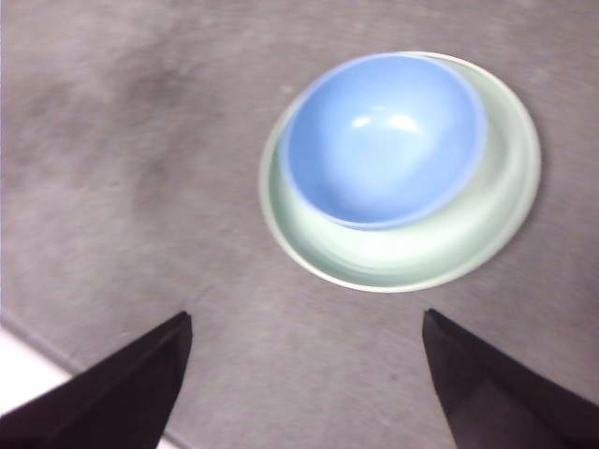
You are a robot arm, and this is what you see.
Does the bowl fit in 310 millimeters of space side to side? yep
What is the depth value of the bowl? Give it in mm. Roughly 360 millimeters from the viewpoint.
